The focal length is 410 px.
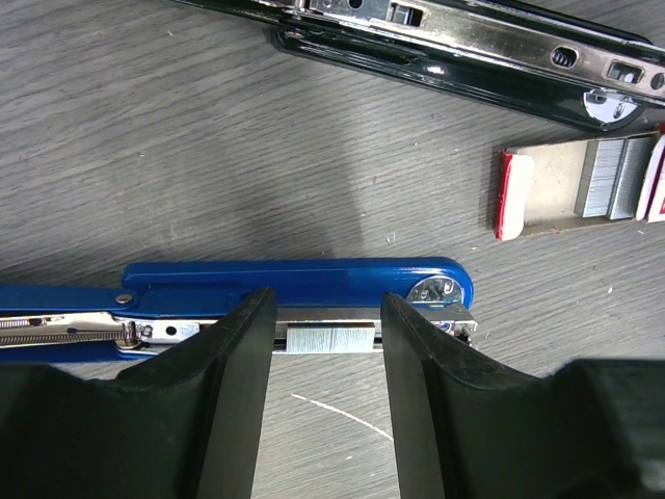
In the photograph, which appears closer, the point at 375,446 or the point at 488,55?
the point at 488,55

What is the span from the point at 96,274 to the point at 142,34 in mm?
93

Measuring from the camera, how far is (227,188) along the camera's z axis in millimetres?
159

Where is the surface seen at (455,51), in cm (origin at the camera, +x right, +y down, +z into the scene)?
(3.9, -6.3, 12.7)

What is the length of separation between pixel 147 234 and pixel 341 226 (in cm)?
7.8

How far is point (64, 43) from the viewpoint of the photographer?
13.1 centimetres

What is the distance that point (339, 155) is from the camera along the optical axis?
0.161 metres

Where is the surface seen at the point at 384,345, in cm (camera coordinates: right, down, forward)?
(1.7, 3.0, 13.2)

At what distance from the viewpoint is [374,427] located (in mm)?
227

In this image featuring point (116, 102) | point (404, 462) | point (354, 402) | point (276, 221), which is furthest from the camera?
point (354, 402)

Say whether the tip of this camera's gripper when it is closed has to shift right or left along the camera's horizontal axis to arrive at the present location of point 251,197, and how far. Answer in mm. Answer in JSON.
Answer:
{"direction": "left", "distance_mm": 30}

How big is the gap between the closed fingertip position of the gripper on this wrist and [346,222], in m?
0.038

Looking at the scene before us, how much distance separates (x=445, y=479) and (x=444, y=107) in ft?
0.438

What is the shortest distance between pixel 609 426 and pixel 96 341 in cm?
16.2

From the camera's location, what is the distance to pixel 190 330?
14.8 centimetres

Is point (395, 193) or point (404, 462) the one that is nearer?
point (404, 462)

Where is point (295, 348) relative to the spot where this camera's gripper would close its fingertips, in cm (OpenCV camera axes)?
(-1.1, 1.9, 0.1)

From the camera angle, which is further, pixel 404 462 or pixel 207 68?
pixel 207 68

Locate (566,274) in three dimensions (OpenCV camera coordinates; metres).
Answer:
(0.118, 0.012, 0.204)

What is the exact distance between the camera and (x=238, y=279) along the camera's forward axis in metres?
0.160

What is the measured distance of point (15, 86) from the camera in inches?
5.25

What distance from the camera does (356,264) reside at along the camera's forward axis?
169 millimetres

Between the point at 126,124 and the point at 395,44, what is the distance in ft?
0.316

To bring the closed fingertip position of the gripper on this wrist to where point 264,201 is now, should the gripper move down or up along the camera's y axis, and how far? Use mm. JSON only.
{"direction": "up", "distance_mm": 37}

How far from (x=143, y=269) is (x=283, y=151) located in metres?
0.071

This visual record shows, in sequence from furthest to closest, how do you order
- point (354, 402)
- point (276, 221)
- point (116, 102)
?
point (354, 402), point (276, 221), point (116, 102)

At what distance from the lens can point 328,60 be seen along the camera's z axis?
0.144 m
